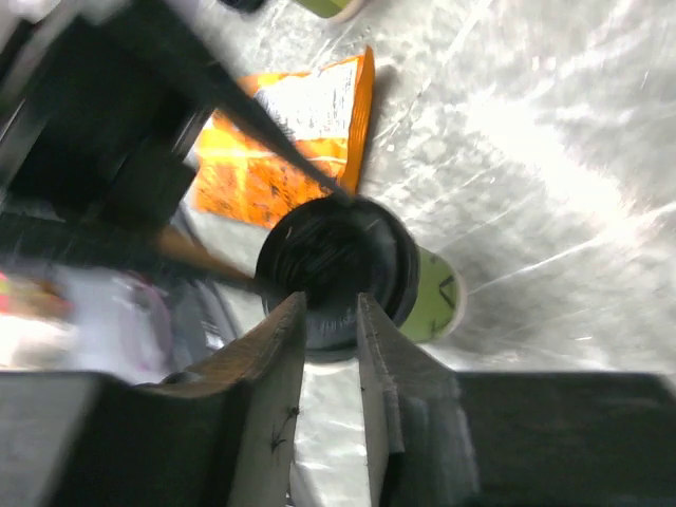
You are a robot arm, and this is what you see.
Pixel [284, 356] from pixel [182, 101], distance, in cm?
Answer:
15.0 cm
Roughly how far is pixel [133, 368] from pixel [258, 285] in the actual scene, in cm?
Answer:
51.9 cm
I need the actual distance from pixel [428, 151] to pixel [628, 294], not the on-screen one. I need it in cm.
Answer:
16.7 cm
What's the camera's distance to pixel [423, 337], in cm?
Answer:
25.6 cm
